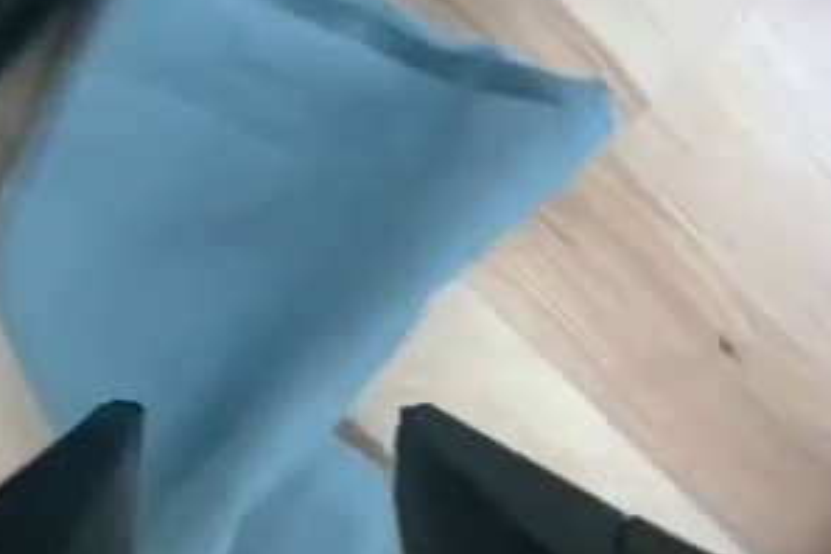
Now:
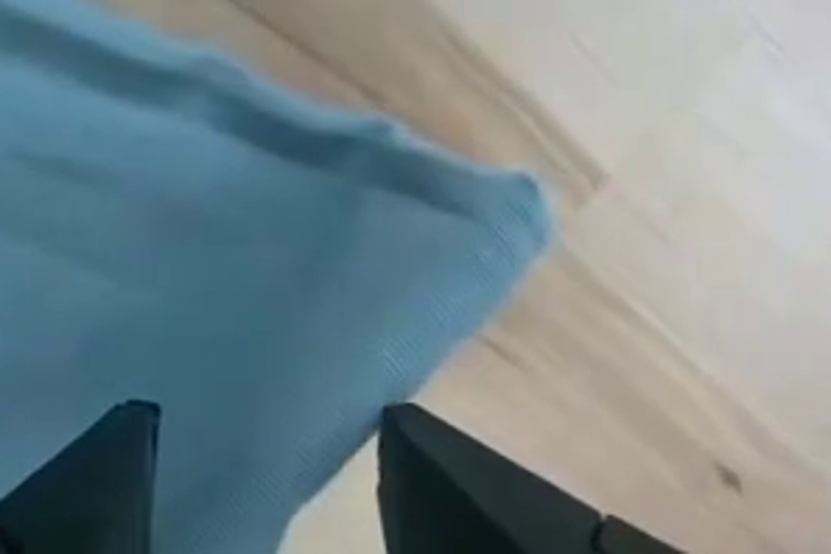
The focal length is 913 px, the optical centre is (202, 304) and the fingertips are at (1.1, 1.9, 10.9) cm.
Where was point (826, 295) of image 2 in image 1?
[811, 205]
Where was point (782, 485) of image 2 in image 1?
[768, 355]
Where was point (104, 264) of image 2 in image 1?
[285, 142]
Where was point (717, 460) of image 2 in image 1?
[719, 331]
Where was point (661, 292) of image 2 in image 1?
[685, 193]
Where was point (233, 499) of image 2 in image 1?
[336, 335]
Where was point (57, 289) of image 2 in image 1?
[247, 160]
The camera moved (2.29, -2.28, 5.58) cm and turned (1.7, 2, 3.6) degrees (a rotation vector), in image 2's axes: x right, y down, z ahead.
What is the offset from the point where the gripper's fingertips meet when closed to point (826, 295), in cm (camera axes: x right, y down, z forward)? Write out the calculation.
Same point in image 1: (811, 205)
Lens distortion: small
With the camera's turn undone = (811, 205) rotated by (-1.7, -2, -3.6) degrees = (758, 198)
Parallax in y = 198 - 295 = -97 px
Pixels from centre = 198 - 304 = -106 px
Depth = (focal length × move down - pixels from centre × move ahead) / parallax = (913 × (-2.28) - (-106) × 5.58) / (-97) = (-2081.64 - (-591.48)) / (-97) = -1490.16 / (-97) = 15.4 cm
Right of the camera ≈ 10.7 cm
Down from the camera ≈ -0.2 cm
From the fingertips = (right, down, depth) - fingertips = (10.7, -0.2, 15.4) - (1.1, 1.9, 10.9) = (9.6, -2.1, 4.5) cm
Would the fingertips close on that exact spot? no
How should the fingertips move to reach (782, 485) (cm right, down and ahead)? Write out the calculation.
Same point in image 1: (768, 355)
Lens distortion: small
With the camera's turn undone = (768, 355) rotated by (-1.7, -2, -3.6) degrees = (728, 347)
Parallax in y = 347 - 485 = -138 px
Pixels from centre = 347 - 304 = 43 px
Depth = (focal length × move down - pixels from centre × move ahead) / parallax = (913 × (-2.28) - 43 × 5.58) / (-138) = (-2081.64 - 239.94) / (-138) = -2321.58 / (-138) = 16.8 cm
Right of the camera = (x - centre x) × depth / focal length = (782 - 202) × 16.8 / 913 = 10.7 cm
Down from the camera = (y - centre y) × depth / focal length = (485 - 304) × 16.8 / 913 = 3.3 cm
From the fingertips = (right, down, depth) - fingertips = (10.7, 3.3, 16.8) - (1.1, 1.9, 10.9) = (9.6, 1.4, 5.9) cm
Would the fingertips close on that exact spot? no
